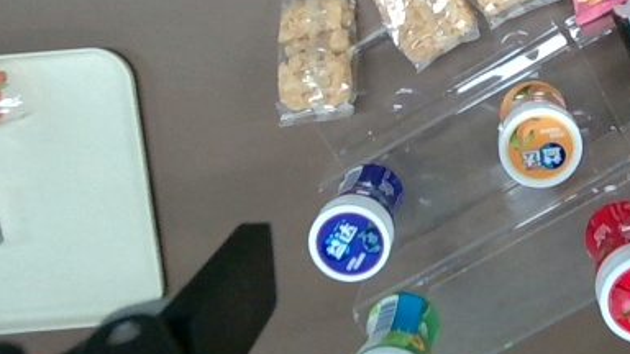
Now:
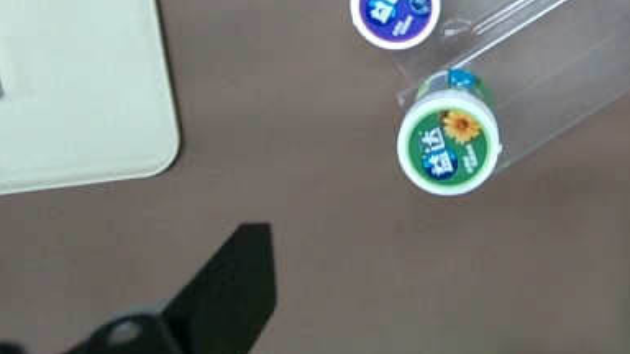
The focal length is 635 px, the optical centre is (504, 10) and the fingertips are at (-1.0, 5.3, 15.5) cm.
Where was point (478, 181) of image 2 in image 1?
out of view
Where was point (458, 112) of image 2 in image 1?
out of view
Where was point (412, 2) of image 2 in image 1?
[365, 241]
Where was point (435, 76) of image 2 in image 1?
[386, 301]
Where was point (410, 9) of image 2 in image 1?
[363, 247]
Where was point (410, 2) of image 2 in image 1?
[363, 241]
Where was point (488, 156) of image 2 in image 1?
out of view
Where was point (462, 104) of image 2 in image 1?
out of view
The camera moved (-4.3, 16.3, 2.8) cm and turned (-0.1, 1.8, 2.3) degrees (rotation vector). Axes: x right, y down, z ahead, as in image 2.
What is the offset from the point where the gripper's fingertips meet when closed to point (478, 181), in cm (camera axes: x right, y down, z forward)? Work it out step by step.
Match in image 1: out of view, so can't triangulate
Depth: about 34.2 cm
Right of the camera = (x - centre x) * depth / focal length = (478 - 504) * 34.2 / 635 = -1.4 cm
Down from the camera = (y - centre y) * depth / focal length = (181 - 10) * 34.2 / 635 = 9.2 cm
From the fingertips = (right, down, depth) - fingertips = (-1.4, 9.2, 34.2) - (-1.0, 5.3, 15.5) = (-0.4, 3.9, 18.7) cm
Between the fingers? no
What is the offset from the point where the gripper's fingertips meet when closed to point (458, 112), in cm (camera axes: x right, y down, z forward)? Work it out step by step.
Match in image 1: out of view, so can't triangulate
Depth: about 33.6 cm
Right of the camera = (x - centre x) * depth / focal length = (458 - 504) * 33.6 / 635 = -2.4 cm
Down from the camera = (y - centre y) * depth / focal length = (112 - 10) * 33.6 / 635 = 5.4 cm
From the fingertips = (right, down, depth) - fingertips = (-2.4, 5.4, 33.6) - (-1.0, 5.3, 15.5) = (-1.4, 0.1, 18.1) cm
Between the fingers? no
